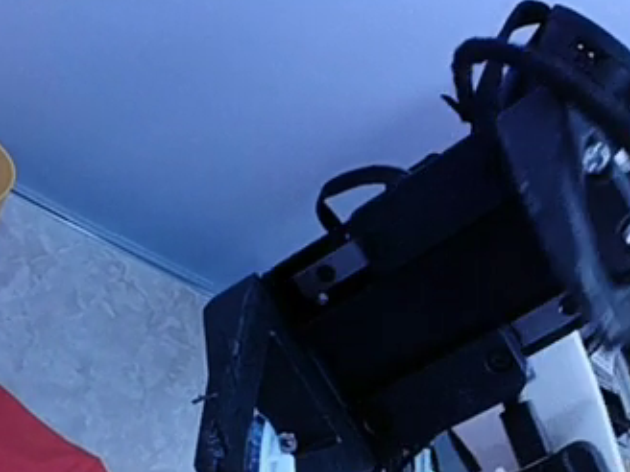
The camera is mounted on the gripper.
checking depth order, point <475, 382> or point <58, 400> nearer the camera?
point <475, 382>
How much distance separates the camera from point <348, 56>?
about 64 cm
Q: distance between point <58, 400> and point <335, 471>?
about 40 cm
